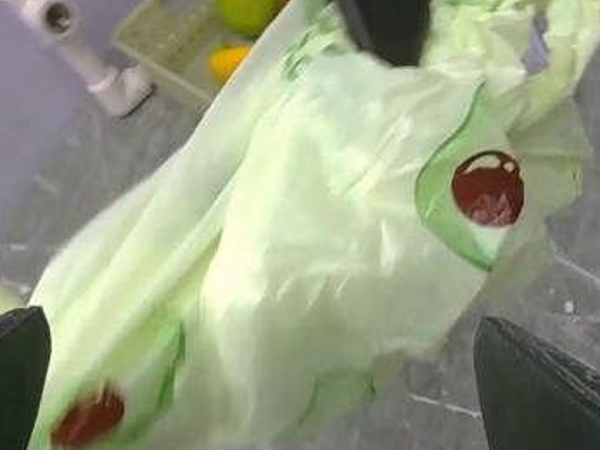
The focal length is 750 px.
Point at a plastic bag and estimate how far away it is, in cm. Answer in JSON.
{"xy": [284, 269], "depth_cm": 20.0}
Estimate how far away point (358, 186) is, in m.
0.207
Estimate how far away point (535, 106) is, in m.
0.220
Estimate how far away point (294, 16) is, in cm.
24.9
